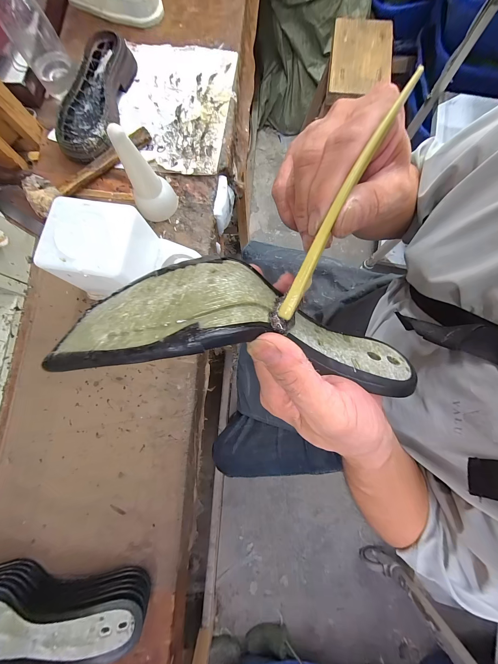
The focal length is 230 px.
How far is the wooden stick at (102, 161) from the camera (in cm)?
41.8
